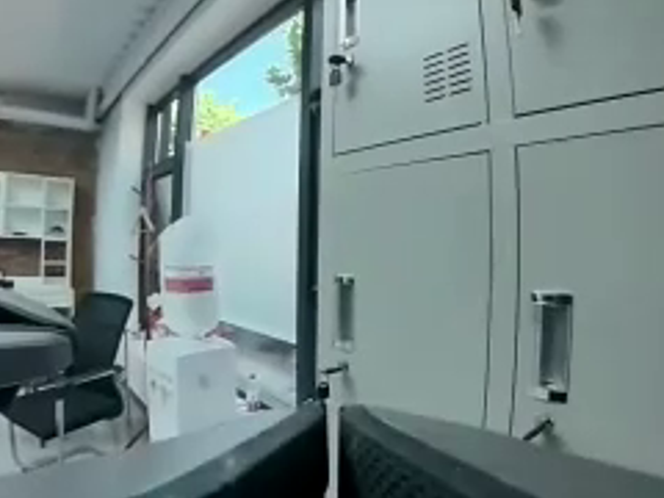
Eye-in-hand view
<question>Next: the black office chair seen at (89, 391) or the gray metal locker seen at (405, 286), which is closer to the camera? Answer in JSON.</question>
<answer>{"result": "gray metal locker"}</answer>
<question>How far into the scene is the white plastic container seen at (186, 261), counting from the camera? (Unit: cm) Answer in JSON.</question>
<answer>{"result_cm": 171.3}</answer>
